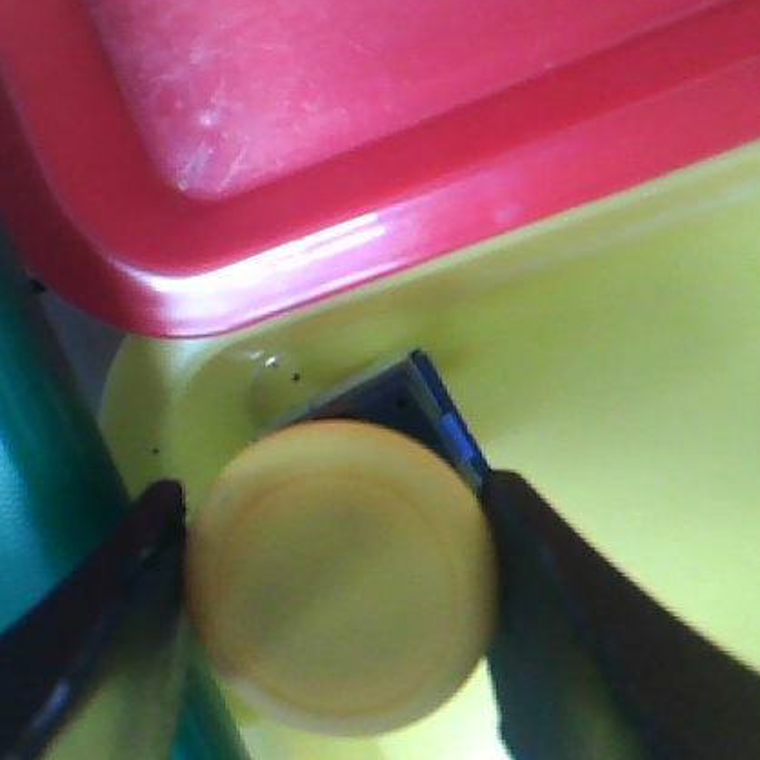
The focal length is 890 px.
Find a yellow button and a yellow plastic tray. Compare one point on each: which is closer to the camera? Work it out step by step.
Yellow button: at (340, 564), depth: about 10.2 cm
Yellow plastic tray: at (684, 351), depth: about 18.6 cm
Depths: 10.2 < 18.6
Answer: yellow button
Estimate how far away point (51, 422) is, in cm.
13.7
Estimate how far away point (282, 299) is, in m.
0.16
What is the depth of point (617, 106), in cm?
15.0
